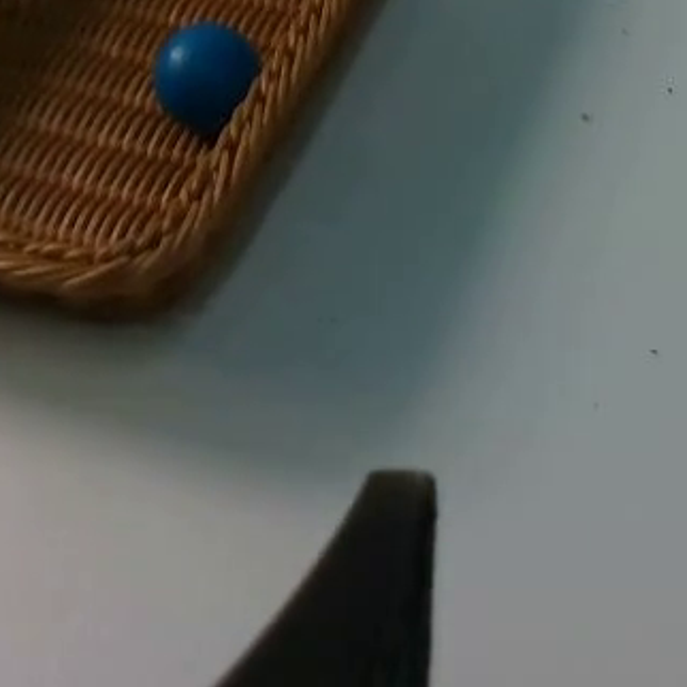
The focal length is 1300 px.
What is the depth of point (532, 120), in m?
0.52
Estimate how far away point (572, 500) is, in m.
0.40
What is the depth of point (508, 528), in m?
0.39
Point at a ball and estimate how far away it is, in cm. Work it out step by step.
Location: (205, 71)
Endpoints: (173, 117), (232, 29)
Size in pixels = √((232 - 173)² + (117 - 29)²) = 106 px
True size ≈ 4.1 cm
Distance = focal length · true size / size in pixels = 1300 · 4.1 / 106 = 50.3 cm
